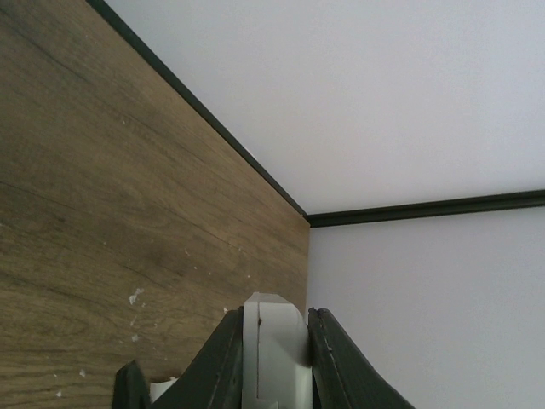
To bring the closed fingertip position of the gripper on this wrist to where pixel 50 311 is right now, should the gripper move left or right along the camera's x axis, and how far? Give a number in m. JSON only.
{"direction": "left", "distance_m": 0.202}

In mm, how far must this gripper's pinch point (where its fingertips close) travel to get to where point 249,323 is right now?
14

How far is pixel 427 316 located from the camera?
0.725 metres

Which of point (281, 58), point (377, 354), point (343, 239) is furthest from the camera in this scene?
point (343, 239)

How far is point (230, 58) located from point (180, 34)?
0.071 meters

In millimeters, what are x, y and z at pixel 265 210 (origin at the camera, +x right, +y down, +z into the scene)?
(-22, 5, 677)

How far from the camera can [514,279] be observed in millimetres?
681

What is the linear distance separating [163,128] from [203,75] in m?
0.114

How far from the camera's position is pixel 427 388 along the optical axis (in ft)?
2.194

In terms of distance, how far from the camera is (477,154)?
614 millimetres

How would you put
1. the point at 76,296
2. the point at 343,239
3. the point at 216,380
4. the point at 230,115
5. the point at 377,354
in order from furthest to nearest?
the point at 343,239
the point at 377,354
the point at 230,115
the point at 76,296
the point at 216,380

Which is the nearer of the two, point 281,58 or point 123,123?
point 123,123

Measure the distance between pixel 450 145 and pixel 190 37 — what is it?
47.0cm

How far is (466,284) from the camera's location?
718mm

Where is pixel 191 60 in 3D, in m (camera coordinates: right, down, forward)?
(-0.122, -0.211, 0.478)

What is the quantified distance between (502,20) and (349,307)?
2.067 feet

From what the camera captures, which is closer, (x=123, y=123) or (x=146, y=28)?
(x=123, y=123)

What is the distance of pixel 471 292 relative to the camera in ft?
2.319

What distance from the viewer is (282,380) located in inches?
3.18

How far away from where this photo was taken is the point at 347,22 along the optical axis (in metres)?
0.402

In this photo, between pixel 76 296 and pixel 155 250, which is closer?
pixel 76 296

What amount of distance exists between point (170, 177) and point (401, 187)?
52.0cm

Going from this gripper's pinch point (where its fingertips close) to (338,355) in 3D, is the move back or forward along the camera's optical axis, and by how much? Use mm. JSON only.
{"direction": "back", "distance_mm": 27}

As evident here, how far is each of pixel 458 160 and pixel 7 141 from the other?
2.233 feet

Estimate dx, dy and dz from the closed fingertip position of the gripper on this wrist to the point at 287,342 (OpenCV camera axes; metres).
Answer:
(0.002, -0.001, -0.011)

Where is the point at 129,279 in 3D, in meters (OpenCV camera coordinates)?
(-0.165, 0.081, 0.372)

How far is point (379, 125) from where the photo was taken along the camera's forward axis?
568 millimetres
